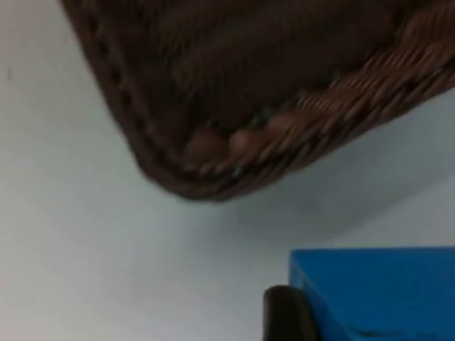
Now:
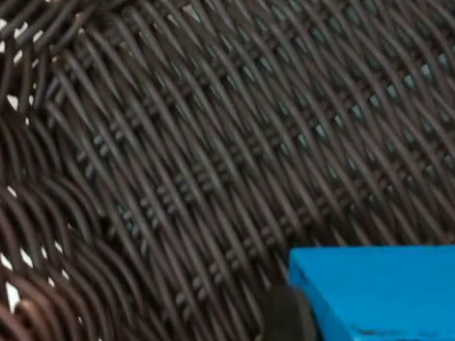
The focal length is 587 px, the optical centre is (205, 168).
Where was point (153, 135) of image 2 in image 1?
out of view
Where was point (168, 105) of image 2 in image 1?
out of view
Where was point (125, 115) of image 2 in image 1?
out of view
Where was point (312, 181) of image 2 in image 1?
out of view
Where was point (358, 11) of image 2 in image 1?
out of view
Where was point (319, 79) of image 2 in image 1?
out of view
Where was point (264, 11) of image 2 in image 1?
out of view
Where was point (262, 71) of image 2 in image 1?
out of view
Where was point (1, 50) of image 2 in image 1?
out of view
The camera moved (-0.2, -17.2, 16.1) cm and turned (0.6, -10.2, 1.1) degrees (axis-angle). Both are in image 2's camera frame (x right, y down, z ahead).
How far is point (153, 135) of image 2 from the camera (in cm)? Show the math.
In image 1: out of view, so can't triangulate
Estimated depth ≈ 15.7 cm
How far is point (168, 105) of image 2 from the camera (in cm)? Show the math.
In image 1: out of view, so can't triangulate
Estimated depth ≈ 16.0 cm
